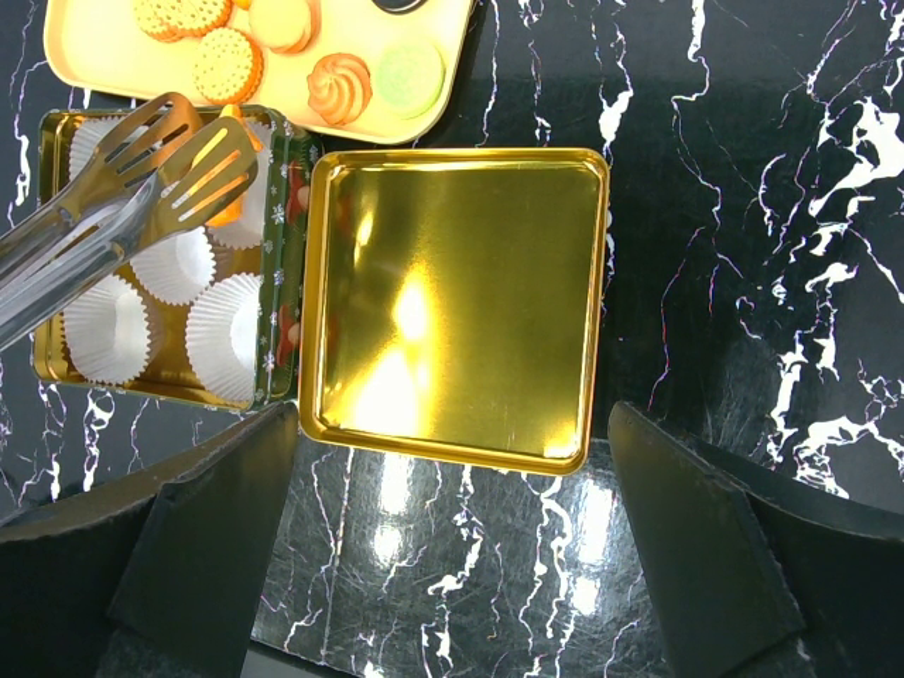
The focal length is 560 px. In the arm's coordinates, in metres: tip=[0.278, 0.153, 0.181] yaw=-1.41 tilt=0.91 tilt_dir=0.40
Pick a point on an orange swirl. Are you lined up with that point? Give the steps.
Orange swirl: at (341, 76)
Where the gripper would land, going straight down: (543, 380)
Offset right in the picture ~ -0.113 m
Offset up in the picture ~ 0.177 m
Picture right, in the arm's axes = (cos(yaw), sin(yaw)) = (cos(-1.41), sin(-1.41)) = (0.160, -0.987)
Picture up, in the arm's axes = (-sin(yaw), cos(yaw)) = (0.987, 0.160)
Move = offset right * picture right + offset up * picture up = -0.113 * (0.160, -0.987) + 0.177 * (0.987, 0.160) = (0.157, 0.140) m
Target = tip + move = (0.278, 0.153) + (0.157, 0.140) = (0.435, 0.293) m
Distance to move = sqrt(0.157**2 + 0.140**2) = 0.210 m
Lined up (within 0.02 m)? 0.210 >= 0.02, so no
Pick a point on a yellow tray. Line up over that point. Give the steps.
Yellow tray: at (454, 264)
Where the gripper would land, going straight down: (543, 380)
Offset right in the picture ~ -0.051 m
Offset up in the picture ~ 0.067 m
Picture right, in the arm's axes = (cos(yaw), sin(yaw)) = (cos(-1.41), sin(-1.41)) = (0.160, -0.987)
Picture up, in the arm's axes = (-sin(yaw), cos(yaw)) = (0.987, 0.160)
Move = offset right * picture right + offset up * picture up = -0.051 * (0.160, -0.987) + 0.067 * (0.987, 0.160) = (0.058, 0.061) m
Target = tip + move = (0.278, 0.153) + (0.058, 0.061) = (0.336, 0.214) m
Distance to move = sqrt(0.058**2 + 0.061**2) = 0.084 m
Lined up to begin with (within 0.02 m)? 0.084 >= 0.02, so no
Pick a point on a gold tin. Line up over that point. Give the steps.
Gold tin: at (277, 260)
Where the gripper would land, going straight down: (543, 380)
Offset right in the picture ~ -0.139 m
Offset up in the picture ~ 0.067 m
Picture right, in the arm's axes = (cos(yaw), sin(yaw)) = (cos(-1.41), sin(-1.41)) = (0.160, -0.987)
Picture up, in the arm's axes = (-sin(yaw), cos(yaw)) = (0.987, 0.160)
Move = offset right * picture right + offset up * picture up = -0.139 * (0.160, -0.987) + 0.067 * (0.987, 0.160) = (0.044, 0.148) m
Target = tip + move = (0.278, 0.153) + (0.044, 0.148) = (0.322, 0.301) m
Distance to move = sqrt(0.044**2 + 0.148**2) = 0.154 m
Lined up to begin with (within 0.02 m)? 0.154 >= 0.02, so no
